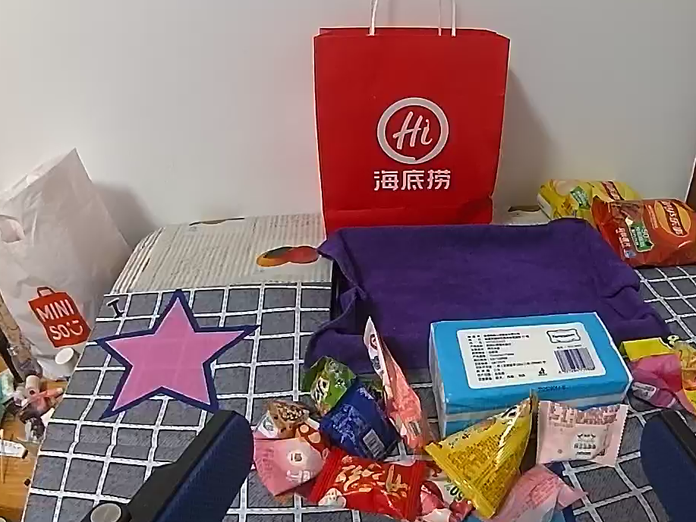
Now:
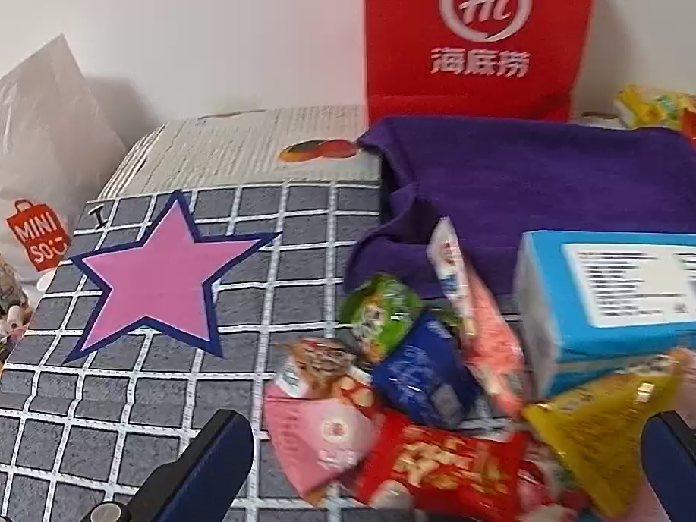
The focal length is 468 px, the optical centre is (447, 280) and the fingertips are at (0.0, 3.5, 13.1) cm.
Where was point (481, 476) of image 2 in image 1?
[388, 485]
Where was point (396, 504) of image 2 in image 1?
[337, 506]
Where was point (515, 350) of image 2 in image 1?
[418, 406]
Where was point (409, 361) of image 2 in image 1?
[345, 414]
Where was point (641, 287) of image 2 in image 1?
[512, 358]
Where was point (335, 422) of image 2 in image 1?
[297, 452]
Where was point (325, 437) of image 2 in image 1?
[290, 462]
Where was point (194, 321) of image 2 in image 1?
[198, 390]
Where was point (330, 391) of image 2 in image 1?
[293, 433]
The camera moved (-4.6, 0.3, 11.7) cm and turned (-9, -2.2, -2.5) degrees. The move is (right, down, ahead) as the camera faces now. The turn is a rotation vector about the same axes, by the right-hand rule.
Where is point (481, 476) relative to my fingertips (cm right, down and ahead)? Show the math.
Match in image 1: (388, 485)
Lens distortion: too large to triangulate
Depth by eye ≈ 18.7 cm
Right of the camera ≈ 1.5 cm
Down from the camera ≈ 8.4 cm
Offset = (right, down, depth) − fingertips = (1.5, 8.4, 18.7) − (0.0, 3.5, 13.1) = (1.5, 4.9, 5.6) cm
Would closing now pinch that exact spot? no
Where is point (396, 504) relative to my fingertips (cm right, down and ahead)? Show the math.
Match in image 1: (337, 506)
Lens distortion: too large to triangulate
Depth by eye ≈ 18.3 cm
Right of the camera ≈ -2.2 cm
Down from the camera ≈ 9.6 cm
Offset = (right, down, depth) − fingertips = (-2.2, 9.6, 18.3) − (0.0, 3.5, 13.1) = (-2.2, 6.1, 5.2) cm
Would closing now pinch that exact spot? no
